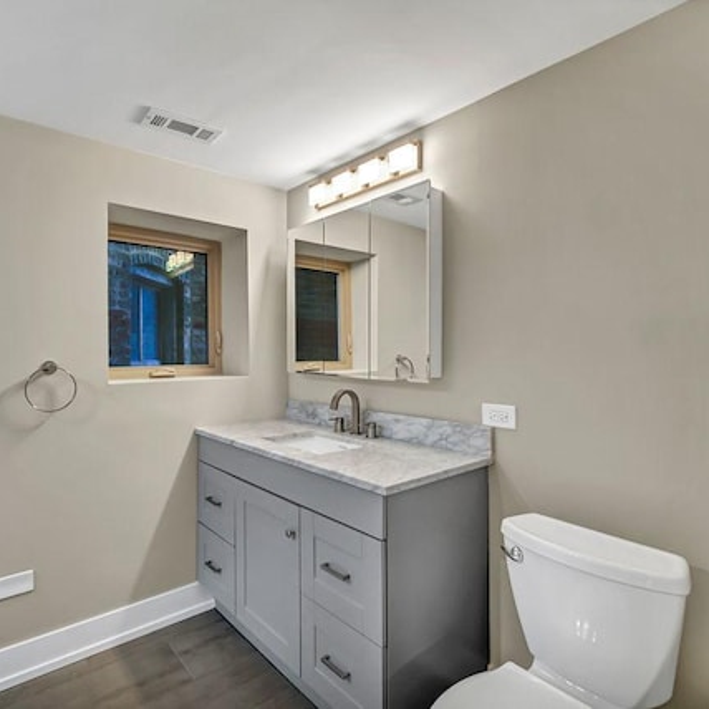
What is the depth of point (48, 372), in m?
2.045
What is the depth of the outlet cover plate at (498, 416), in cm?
182.6
